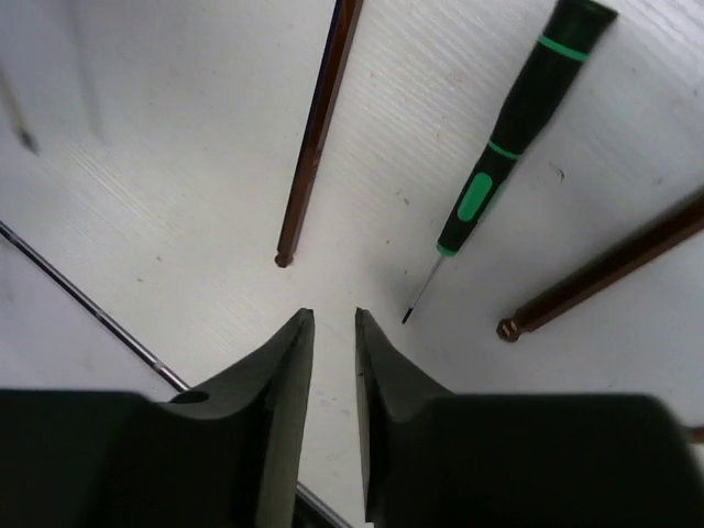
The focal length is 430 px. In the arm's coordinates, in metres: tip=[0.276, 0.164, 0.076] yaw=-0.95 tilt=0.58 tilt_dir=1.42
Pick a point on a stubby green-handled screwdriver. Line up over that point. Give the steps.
Stubby green-handled screwdriver: at (578, 22)
Going straight down, the gripper lands at: (397, 247)
Error right in the image ≈ 0.056 m
Error up in the image ≈ 0.092 m
Image right, in the arm's axes = (cos(yaw), sin(yaw)) = (cos(-0.95), sin(-0.95)) = (0.582, -0.813)
Image up, in the arm's axes = (-sin(yaw), cos(yaw)) = (0.813, 0.582)
Move = error right × image right + error up × image up = 0.056 × (0.582, -0.813) + 0.092 × (0.813, 0.582) = (0.107, 0.008) m
Goal = tip + move = (0.276, 0.164) + (0.107, 0.008) = (0.383, 0.172) m
Distance to move = √(0.107² + 0.008²) = 0.107 m
Lined up before moving (within 0.02 m)? 0.107 ≥ 0.02, so no
